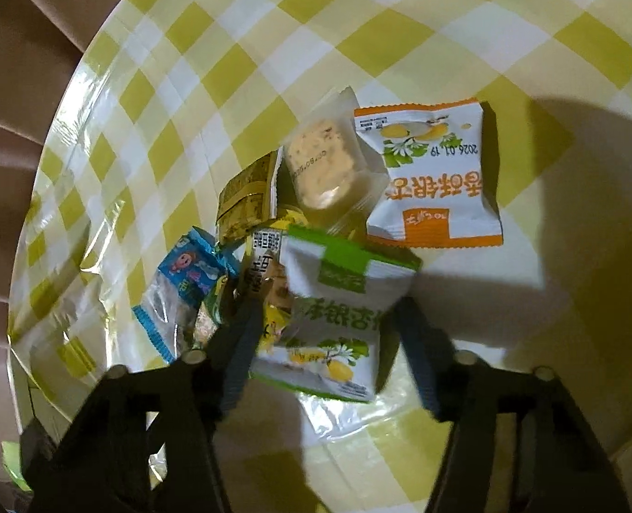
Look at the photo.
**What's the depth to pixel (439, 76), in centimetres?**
about 12.8 centimetres

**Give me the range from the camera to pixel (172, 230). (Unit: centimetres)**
about 24.6 centimetres

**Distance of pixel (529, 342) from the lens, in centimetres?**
about 9.3 centimetres

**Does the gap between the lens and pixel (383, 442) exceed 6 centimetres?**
yes

